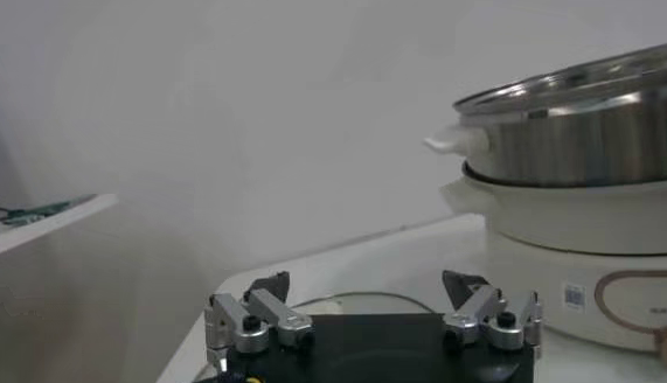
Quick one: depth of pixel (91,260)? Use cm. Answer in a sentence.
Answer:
The depth of pixel (91,260) is 75.0 centimetres.
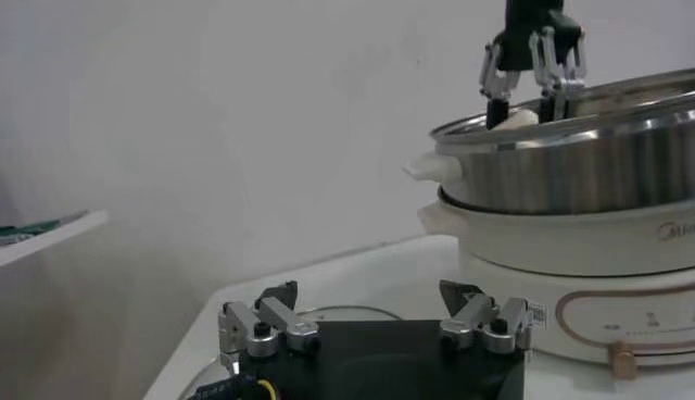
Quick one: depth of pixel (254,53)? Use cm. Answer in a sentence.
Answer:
The depth of pixel (254,53) is 63.0 centimetres.
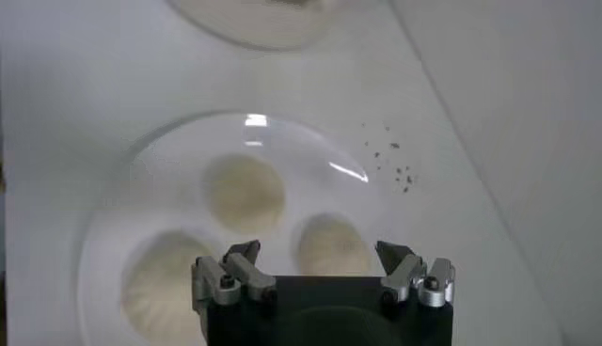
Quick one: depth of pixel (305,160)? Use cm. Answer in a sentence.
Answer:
The depth of pixel (305,160) is 37.9 centimetres.
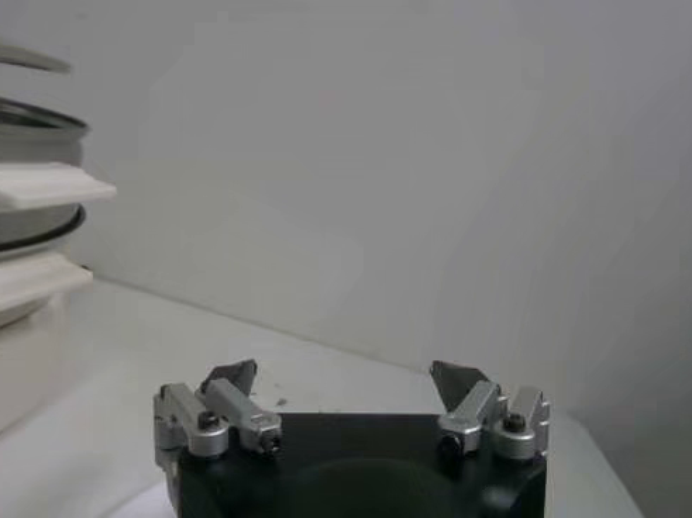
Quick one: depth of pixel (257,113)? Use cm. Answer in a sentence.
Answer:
The depth of pixel (257,113) is 55.2 centimetres.
